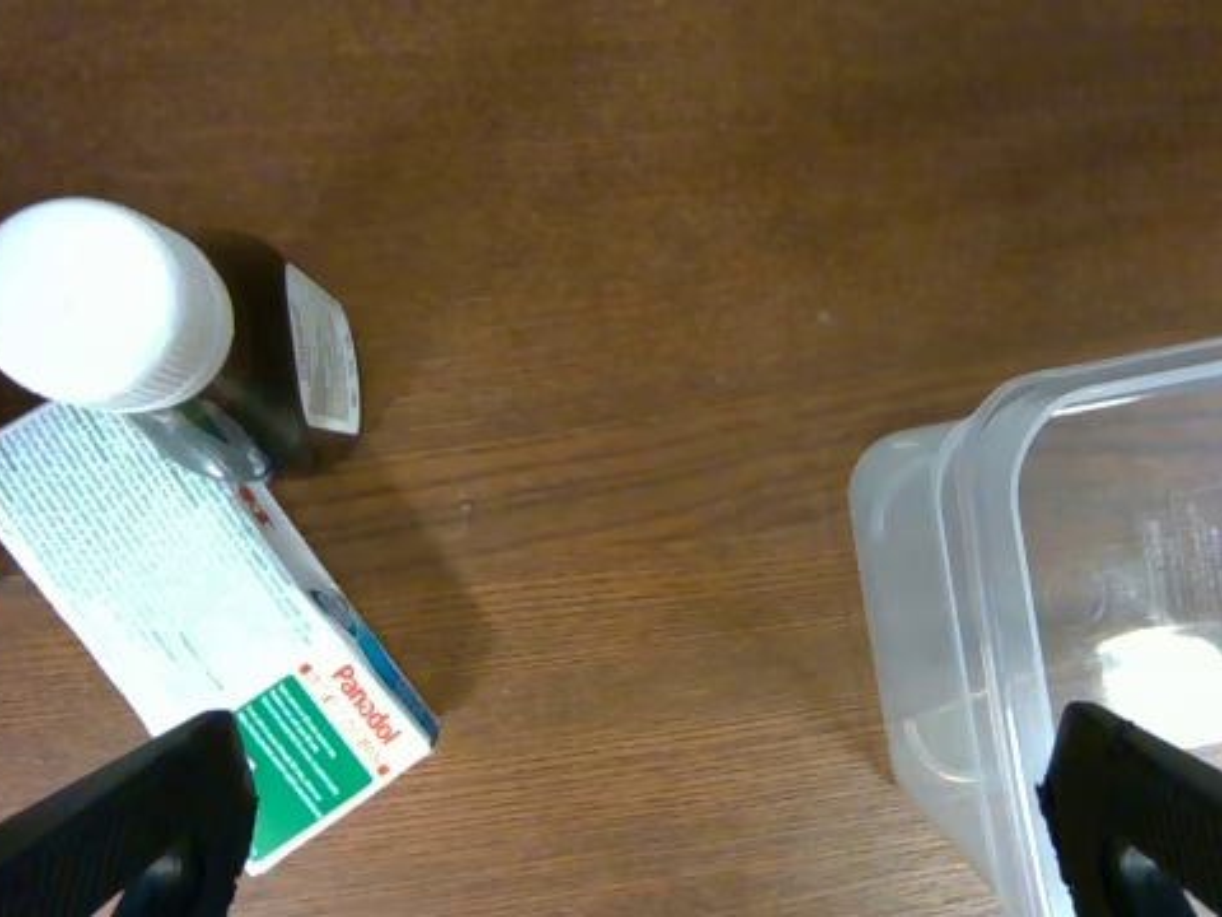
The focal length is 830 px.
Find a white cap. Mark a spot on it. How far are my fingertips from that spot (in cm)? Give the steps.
Where the fingertips would meet: at (648, 753), depth ≈ 9.5 cm
White cap: at (103, 322), depth ≈ 11.8 cm
Ahead = object depth - fingertip depth = 11.8 - 9.5 = 2.3 cm
Right of the fingertips ≈ -7.9 cm
Down from the fingertips ≈ -5.4 cm
Distance = √(ahead² + right² + down²) = √(2.3² + (-7.9)² + (-5.4)²) = 9.8 cm
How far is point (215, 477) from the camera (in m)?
0.189
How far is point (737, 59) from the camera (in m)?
0.245
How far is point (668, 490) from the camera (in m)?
0.240
